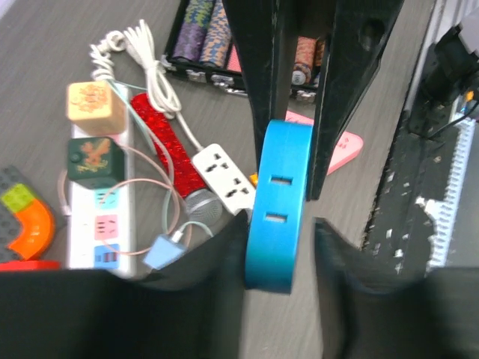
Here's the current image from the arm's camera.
Reading this image like a line of English text, which would you reach first, the dark green cube plug or the white power strip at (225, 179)?
the dark green cube plug

In image pixel coordinates, with x growing rightward, does the dark green cube plug have a smaller x value than the white power strip?
yes

